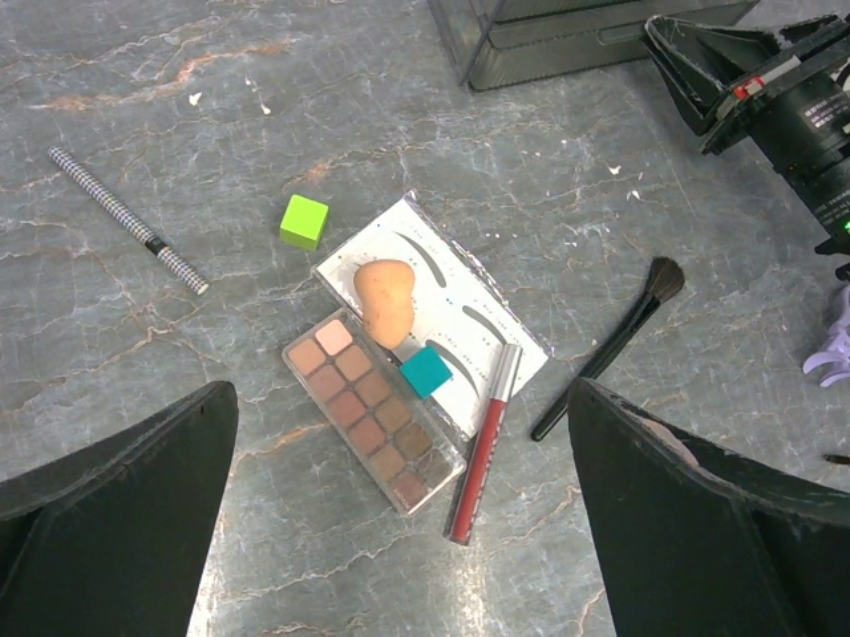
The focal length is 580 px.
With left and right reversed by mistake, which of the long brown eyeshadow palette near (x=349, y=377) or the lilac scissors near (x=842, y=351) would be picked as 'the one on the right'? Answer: the long brown eyeshadow palette
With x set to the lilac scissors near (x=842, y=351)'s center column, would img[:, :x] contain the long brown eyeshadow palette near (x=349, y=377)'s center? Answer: yes
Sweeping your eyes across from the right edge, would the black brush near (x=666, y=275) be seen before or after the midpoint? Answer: before
